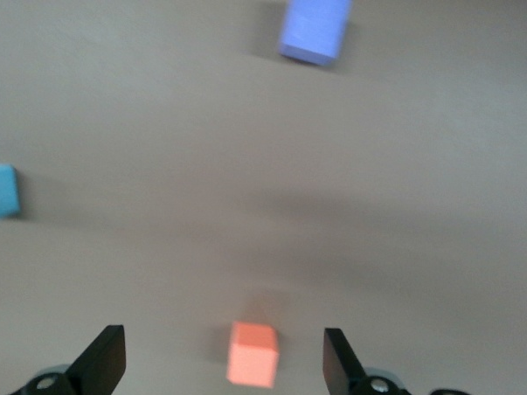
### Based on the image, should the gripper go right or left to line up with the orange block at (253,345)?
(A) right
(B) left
A

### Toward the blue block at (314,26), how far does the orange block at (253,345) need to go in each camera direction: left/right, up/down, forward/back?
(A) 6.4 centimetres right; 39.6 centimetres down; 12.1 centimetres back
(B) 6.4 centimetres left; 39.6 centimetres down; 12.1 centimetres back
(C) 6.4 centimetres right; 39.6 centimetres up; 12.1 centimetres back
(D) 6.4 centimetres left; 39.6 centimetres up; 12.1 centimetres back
C

